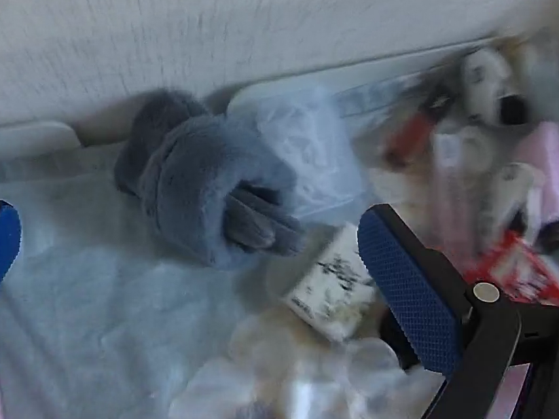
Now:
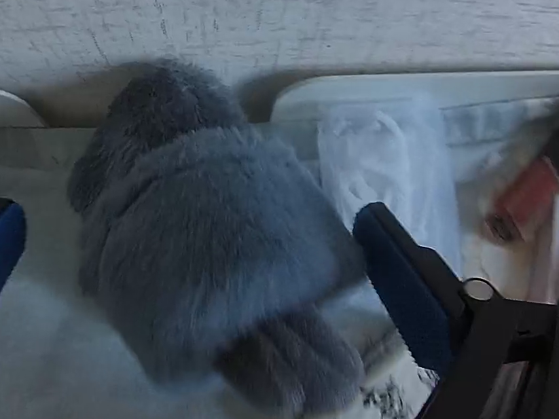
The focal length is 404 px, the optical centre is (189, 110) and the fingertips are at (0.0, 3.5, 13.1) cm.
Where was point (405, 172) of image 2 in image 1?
[316, 135]
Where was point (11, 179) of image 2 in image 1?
[65, 184]
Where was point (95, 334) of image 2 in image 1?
[145, 269]
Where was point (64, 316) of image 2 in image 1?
[120, 265]
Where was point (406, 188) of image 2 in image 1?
[318, 143]
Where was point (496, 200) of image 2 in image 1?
[388, 144]
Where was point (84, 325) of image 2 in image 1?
[136, 266]
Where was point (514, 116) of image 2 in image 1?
[392, 89]
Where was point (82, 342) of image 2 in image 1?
[137, 278]
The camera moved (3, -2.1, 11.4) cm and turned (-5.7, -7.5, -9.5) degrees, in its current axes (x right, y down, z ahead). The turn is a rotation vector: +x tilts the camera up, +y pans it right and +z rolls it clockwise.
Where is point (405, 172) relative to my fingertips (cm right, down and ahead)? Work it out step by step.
Same point in image 1: (316, 135)
Lens distortion: too large to triangulate
Estimated depth ~ 17.1 cm
Right of the camera ~ 10.3 cm
Down from the camera ~ 3.0 cm
From the fingertips = (right, down, depth) - fingertips = (10.3, 3.0, 17.1) - (0.0, 3.5, 13.1) = (10.3, -0.5, 4.0) cm
Between the fingers? no
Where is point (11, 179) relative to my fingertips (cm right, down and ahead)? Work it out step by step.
Same point in image 1: (65, 184)
Lens distortion: large, but it has little effect on this depth
Corrected for the turn = (65, 184) rotated by (5.7, 7.5, 9.5) degrees = (115, 125)
Shift in x = 115 - 11 = 104 px
Pixels from centre = 115 - 189 = -74 px
Depth = (focal length * move right - pixels from centre * move ahead) / shift = (404 * 3 - (-74) * 11.4) / 104 = (1212 - (-843.6)) / 104 = 2055.6 / 104 = 19.8 cm
Right of the camera ~ -9.4 cm
Down from the camera ~ 3.7 cm
From the fingertips = (right, down, depth) - fingertips = (-9.4, 3.7, 19.8) - (0.0, 3.5, 13.1) = (-9.4, 0.2, 6.7) cm
Between the fingers? no
